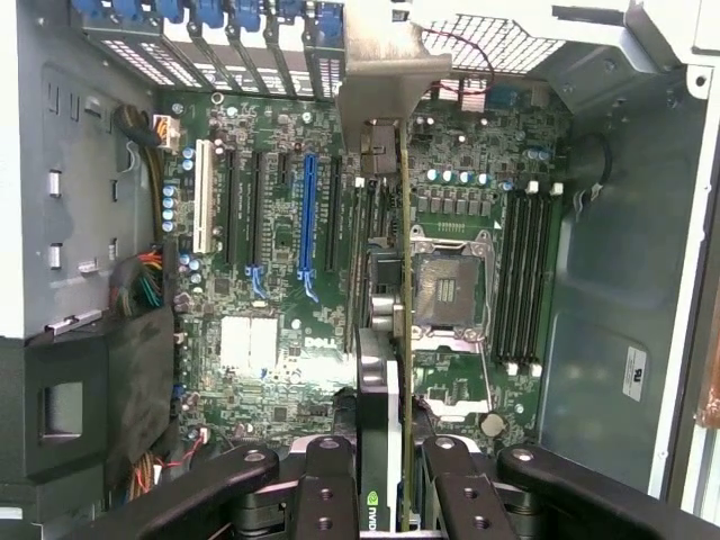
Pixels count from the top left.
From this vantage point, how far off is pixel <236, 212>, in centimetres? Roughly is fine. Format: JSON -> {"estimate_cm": 35}
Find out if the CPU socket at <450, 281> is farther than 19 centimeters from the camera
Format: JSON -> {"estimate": true}
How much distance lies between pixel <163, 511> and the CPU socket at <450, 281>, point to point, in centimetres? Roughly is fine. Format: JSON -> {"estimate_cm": 31}
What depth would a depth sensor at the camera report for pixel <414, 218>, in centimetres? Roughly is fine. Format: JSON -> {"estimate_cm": 36}
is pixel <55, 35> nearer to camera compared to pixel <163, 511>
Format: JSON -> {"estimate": false}
